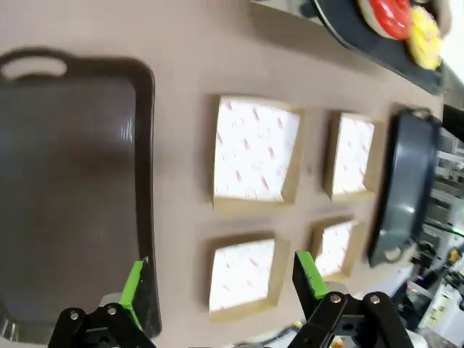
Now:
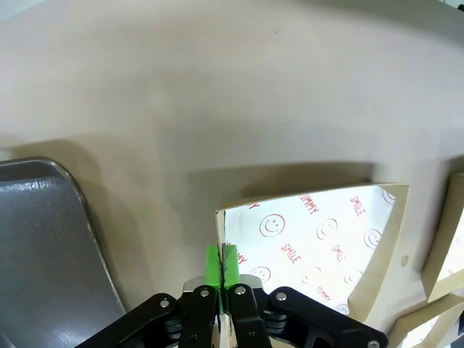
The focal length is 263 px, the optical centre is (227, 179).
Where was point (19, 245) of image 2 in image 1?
[62, 134]
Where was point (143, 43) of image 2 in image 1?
[184, 26]
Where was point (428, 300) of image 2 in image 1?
[330, 203]
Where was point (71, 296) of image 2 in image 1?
[93, 180]
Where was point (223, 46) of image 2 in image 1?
[219, 36]
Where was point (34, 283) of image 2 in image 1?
[60, 171]
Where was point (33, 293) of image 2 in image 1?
[53, 184]
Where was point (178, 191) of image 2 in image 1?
[188, 101]
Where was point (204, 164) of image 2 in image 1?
[202, 89]
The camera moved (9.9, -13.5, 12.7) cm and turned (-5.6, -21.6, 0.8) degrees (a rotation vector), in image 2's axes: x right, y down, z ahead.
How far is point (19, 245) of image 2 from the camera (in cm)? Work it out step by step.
Same point in image 1: (62, 134)
Lens distortion: too large to triangulate
Depth ≈ 17.3 cm
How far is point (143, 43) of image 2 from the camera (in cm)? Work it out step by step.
Same point in image 1: (184, 26)
Lens distortion: too large to triangulate
Depth ≈ 13.8 cm
